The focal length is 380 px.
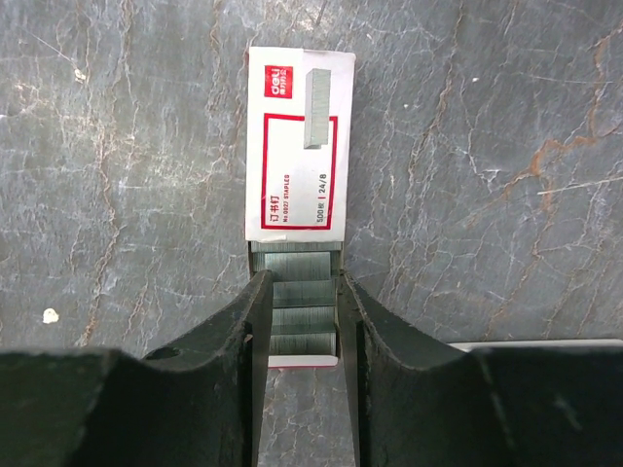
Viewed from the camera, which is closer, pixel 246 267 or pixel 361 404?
pixel 361 404

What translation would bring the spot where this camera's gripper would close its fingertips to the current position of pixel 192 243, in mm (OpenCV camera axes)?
(-46, -14, 7)

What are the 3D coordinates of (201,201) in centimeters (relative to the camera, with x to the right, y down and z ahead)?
(-4.3, -1.3, 15.2)

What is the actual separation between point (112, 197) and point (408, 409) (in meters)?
0.135

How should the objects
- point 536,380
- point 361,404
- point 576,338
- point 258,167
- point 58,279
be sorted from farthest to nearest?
point 576,338
point 58,279
point 258,167
point 361,404
point 536,380

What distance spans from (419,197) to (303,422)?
4.77 inches

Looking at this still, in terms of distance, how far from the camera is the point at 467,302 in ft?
0.576

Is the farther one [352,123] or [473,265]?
[473,265]

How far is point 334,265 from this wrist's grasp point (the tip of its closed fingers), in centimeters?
1.4

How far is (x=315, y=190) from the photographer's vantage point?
0.456ft

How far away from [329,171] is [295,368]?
9.5 centimetres

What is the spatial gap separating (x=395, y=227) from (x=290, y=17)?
0.299 ft

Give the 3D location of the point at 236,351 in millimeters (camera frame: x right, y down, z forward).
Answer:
(-17, 27, 87)

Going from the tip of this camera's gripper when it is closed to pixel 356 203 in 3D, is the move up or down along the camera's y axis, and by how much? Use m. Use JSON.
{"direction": "up", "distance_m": 0.031}

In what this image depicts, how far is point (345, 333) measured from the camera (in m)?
0.142

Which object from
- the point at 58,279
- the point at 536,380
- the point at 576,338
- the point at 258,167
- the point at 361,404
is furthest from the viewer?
the point at 576,338

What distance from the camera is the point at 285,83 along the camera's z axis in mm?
125

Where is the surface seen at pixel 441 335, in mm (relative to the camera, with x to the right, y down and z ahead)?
(62, 48, 179)

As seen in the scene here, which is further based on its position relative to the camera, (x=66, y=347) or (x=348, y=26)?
(x=66, y=347)

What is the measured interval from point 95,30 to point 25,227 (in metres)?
0.080

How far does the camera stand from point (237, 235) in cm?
15.7

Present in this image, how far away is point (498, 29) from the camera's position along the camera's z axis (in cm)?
14.5

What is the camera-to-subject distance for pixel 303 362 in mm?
163

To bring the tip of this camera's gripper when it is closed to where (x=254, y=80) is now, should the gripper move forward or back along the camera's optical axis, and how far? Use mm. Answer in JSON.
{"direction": "back", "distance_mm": 24}

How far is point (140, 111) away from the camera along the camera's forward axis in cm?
14.1

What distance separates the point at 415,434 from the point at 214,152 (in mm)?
121

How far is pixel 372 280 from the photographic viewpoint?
6.62 inches
